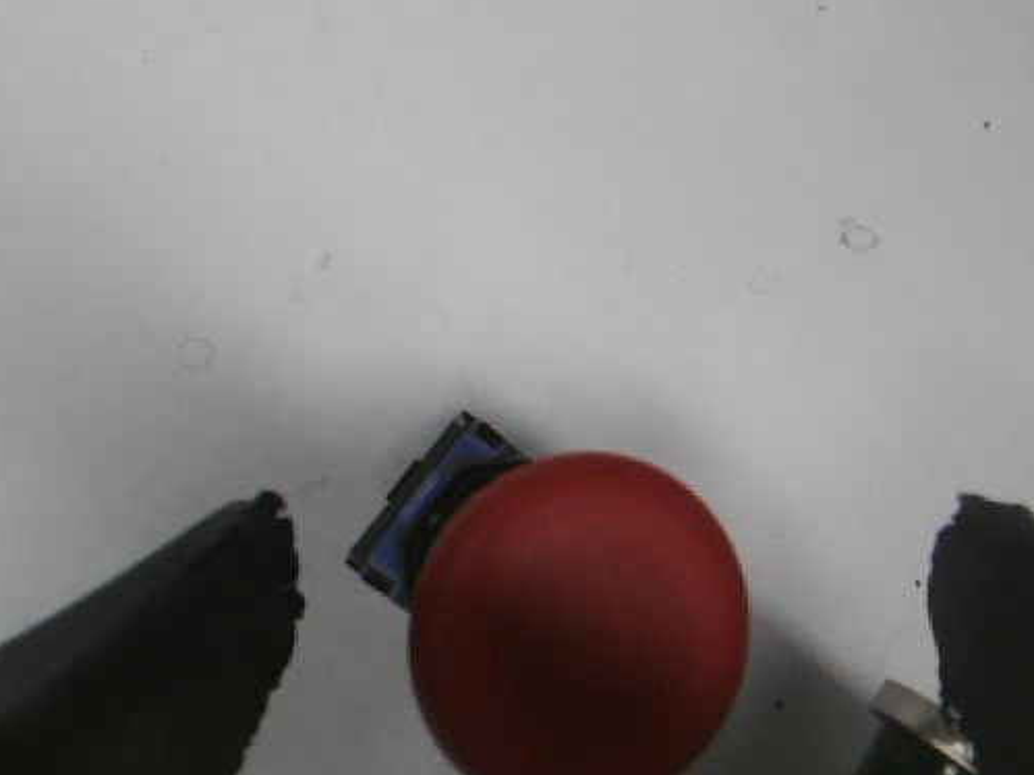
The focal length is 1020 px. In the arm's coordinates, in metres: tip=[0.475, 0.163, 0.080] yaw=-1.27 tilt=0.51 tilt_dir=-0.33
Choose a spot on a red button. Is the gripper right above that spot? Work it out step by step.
Red button: at (581, 608)
Where the gripper would land: (617, 629)
Offset right in the picture ≈ -0.005 m
Offset up in the picture ≈ 0.003 m
Picture right, in the arm's axes = (cos(yaw), sin(yaw)) = (cos(-1.27), sin(-1.27)) = (0.296, -0.955)
Picture up, in the arm's axes = (-sin(yaw), cos(yaw)) = (0.955, 0.296)
Move = offset right * picture right + offset up * picture up = -0.005 * (0.296, -0.955) + 0.003 * (0.955, 0.296) = (0.001, 0.006) m
New position = tip + move = (0.475, 0.163) + (0.001, 0.006) = (0.476, 0.169) m
Distance to move = sqrt(0.001^2 + 0.006^2) = 0.006 m
Lined up (within 0.02 m)? 0.006 < 0.02, so yes
